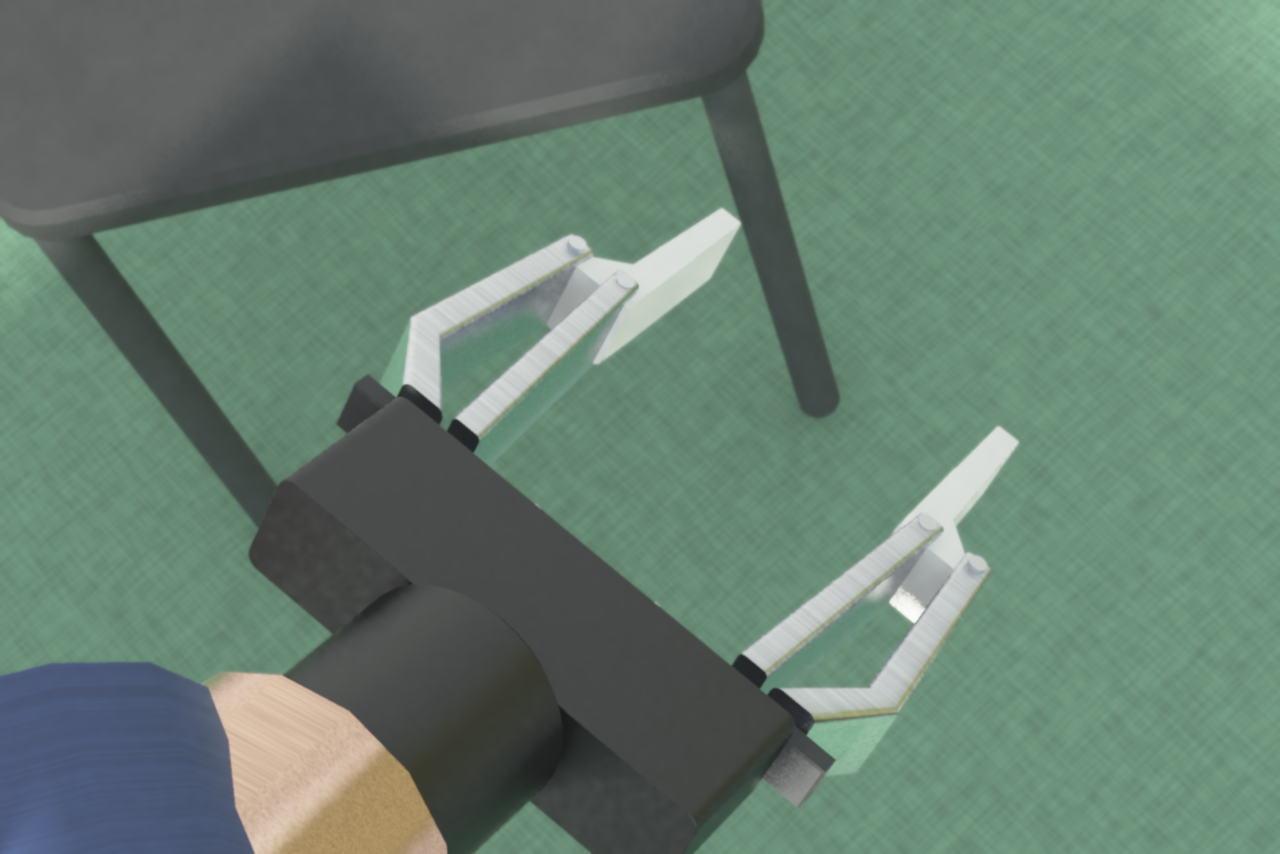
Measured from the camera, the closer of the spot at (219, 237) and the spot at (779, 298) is the spot at (779, 298).
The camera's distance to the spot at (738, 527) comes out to 1.97 m.
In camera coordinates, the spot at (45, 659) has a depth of 2.03 m.
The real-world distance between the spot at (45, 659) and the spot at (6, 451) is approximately 0.16 m.
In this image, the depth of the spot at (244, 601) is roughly 2.02 m.
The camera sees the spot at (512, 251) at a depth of 2.09 m.
